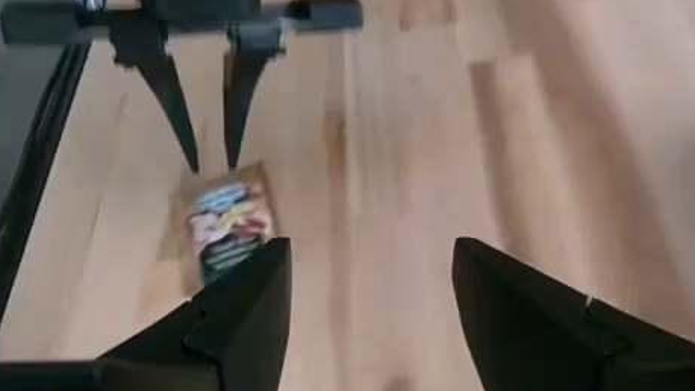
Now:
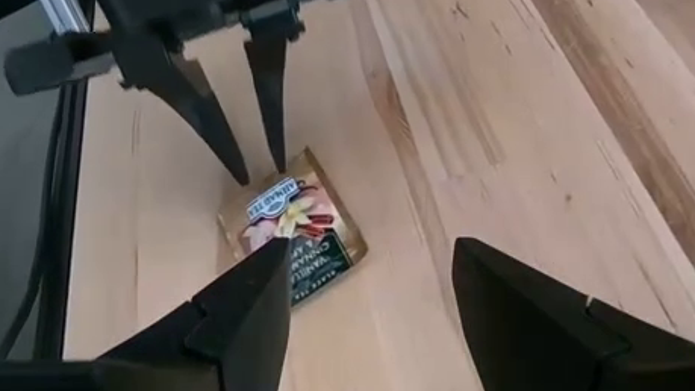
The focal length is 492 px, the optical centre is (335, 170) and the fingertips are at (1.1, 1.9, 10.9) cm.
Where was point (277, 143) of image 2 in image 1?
[234, 147]
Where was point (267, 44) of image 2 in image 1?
[248, 57]
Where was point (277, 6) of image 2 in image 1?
[263, 26]
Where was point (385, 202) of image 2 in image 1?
[310, 221]
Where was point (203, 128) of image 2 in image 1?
[173, 114]
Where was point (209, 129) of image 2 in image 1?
[177, 117]
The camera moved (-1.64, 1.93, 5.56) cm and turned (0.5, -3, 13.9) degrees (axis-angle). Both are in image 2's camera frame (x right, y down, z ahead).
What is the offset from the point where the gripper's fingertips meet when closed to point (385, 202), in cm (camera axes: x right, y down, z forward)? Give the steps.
Same point in image 1: (310, 221)
Lens distortion: small
With the camera's turn undone = (310, 221) rotated by (-0.5, 3, -13.9) degrees = (349, 227)
Parallax in x = 349 - 385 = -36 px
Pixels from centre = 349 - 335 = 14 px
Depth = (focal length × move right - pixels from centre × move ahead) / parallax = (492 × (-1.64) - 14 × 5.56) / (-36) = (-806.88 - 77.84) / (-36) = -884.72 / (-36) = 24.6 cm
Right of the camera = (x - centre x) × depth / focal length = (385 - 335) × 24.6 / 492 = 2.5 cm
Down from the camera = (y - centre y) × depth / focal length = (202 - 170) × 24.6 / 492 = 1.6 cm
Offset = (right, down, depth) - fingertips = (2.5, 1.6, 24.6) - (1.1, 1.9, 10.9) = (1.4, -0.3, 13.7) cm
Would closing now pinch that exact spot? no
